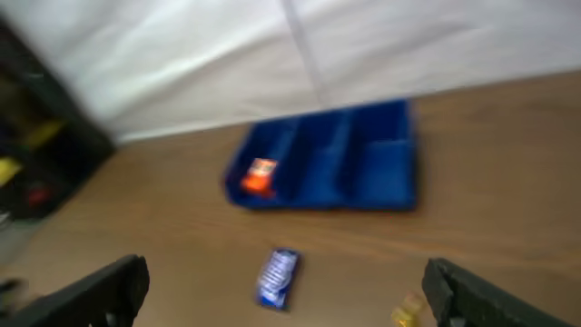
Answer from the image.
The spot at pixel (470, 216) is 0.000m above the table.
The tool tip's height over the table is 0.275m.
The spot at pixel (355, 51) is 0.120m above the table.
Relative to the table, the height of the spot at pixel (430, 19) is 0.141m.
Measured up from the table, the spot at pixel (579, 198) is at 0.000m.
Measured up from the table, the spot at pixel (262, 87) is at 0.088m.
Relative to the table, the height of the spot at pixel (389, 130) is 0.023m.
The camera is 0.358m above the table.
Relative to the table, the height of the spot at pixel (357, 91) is 0.034m.
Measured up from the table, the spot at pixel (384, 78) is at 0.053m.
